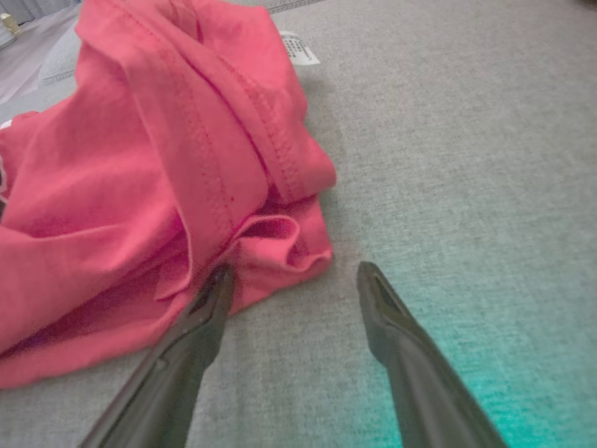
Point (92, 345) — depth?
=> 10.3 centimetres
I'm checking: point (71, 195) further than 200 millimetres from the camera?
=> no
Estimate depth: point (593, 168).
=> 11.2 centimetres
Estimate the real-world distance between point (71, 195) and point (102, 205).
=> 1.1 centimetres
